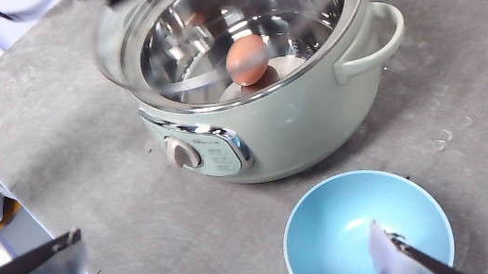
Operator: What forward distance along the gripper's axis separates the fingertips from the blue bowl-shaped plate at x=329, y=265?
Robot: 7.1in
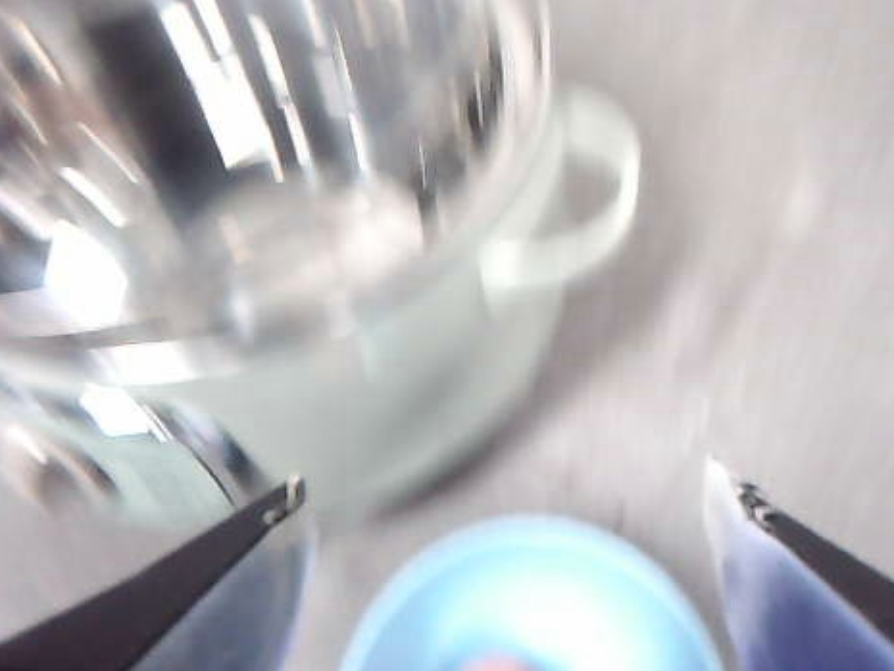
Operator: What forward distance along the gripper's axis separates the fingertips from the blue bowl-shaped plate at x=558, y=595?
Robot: 5.4in
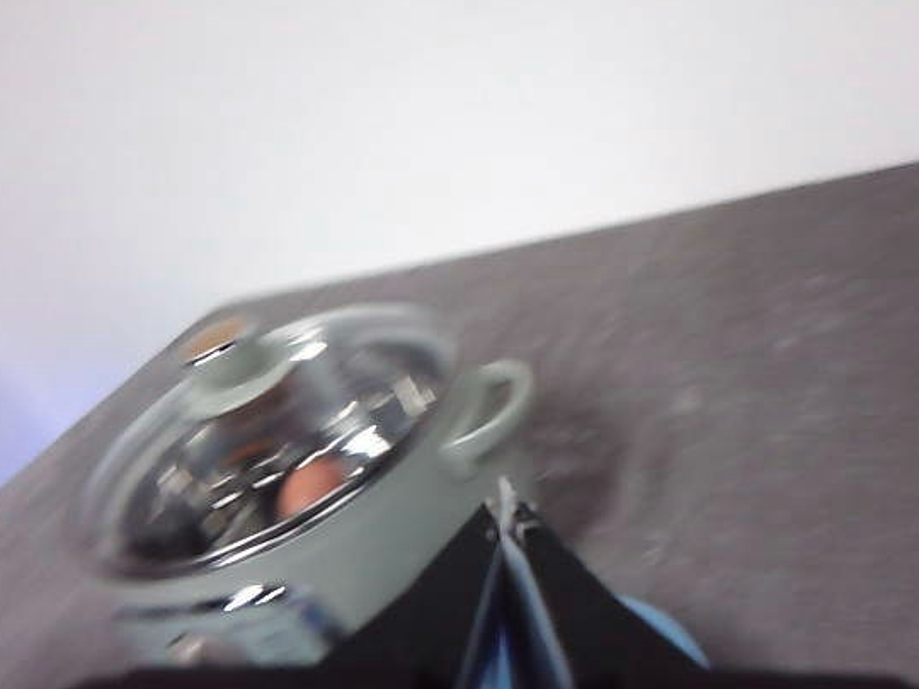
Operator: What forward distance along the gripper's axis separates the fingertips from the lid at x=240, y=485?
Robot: 13.4in
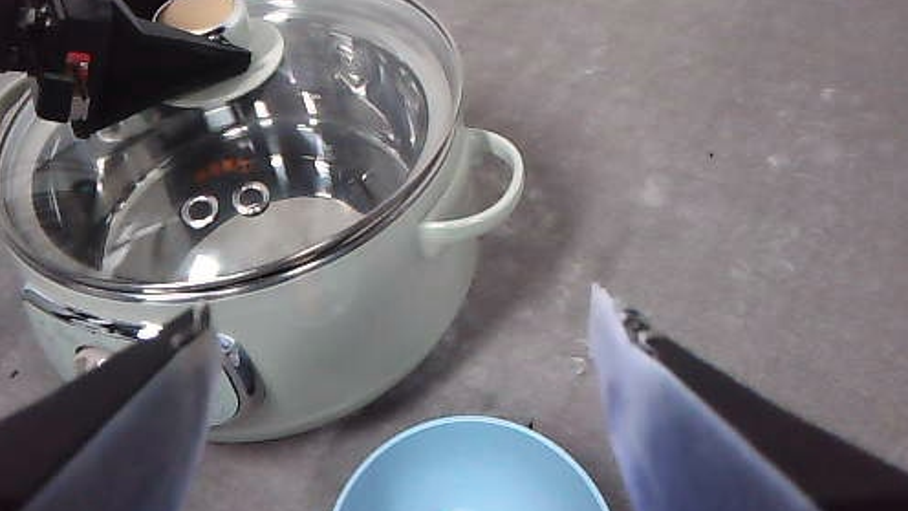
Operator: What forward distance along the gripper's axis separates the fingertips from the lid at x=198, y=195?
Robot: 14.2in
